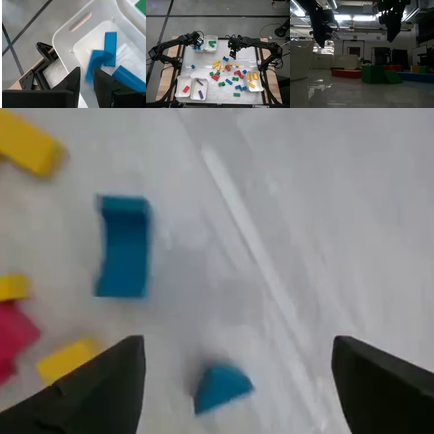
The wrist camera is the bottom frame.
**The gripper tips — how far from the blue arch block at (123, 247)? Answer in a sentence.**
The straight-line distance between the gripper tips and the blue arch block at (123, 247) is 15.5 centimetres.

